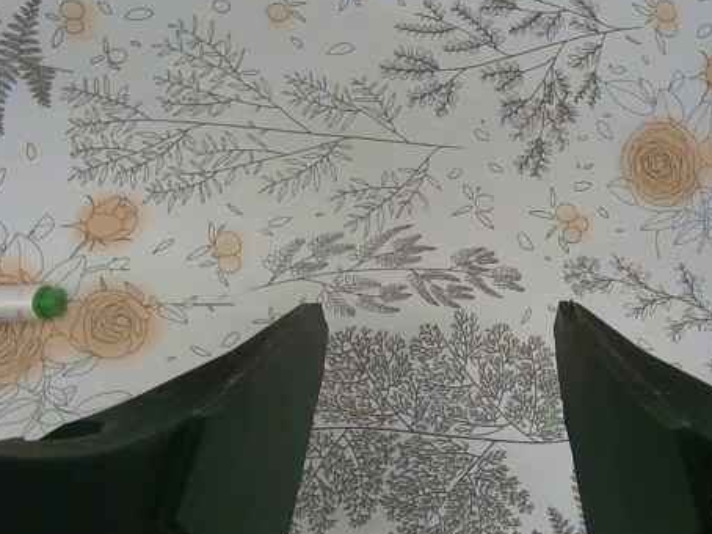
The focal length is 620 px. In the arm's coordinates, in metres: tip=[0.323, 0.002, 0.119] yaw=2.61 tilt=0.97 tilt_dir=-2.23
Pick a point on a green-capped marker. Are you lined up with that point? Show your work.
Green-capped marker: at (47, 300)
Going straight down, the gripper lands at: (396, 307)
Offset right in the image ~ -0.129 m
Offset up in the image ~ 0.003 m
Image right, in the arm's axes = (cos(yaw), sin(yaw)) = (cos(2.61), sin(2.61)) = (-0.862, 0.507)
Image up, in the arm's axes = (-sin(yaw), cos(yaw)) = (-0.507, -0.862)
Move = offset right * image right + offset up * image up = -0.129 * (-0.862, 0.507) + 0.003 * (-0.507, -0.862) = (0.110, -0.068) m
Goal = tip + move = (0.323, 0.002) + (0.110, -0.068) = (0.433, -0.066) m
Distance to move = sqrt(0.110**2 + (-0.068)**2) = 0.129 m
Lined up (within 0.02 m)? 0.129 >= 0.02, so no
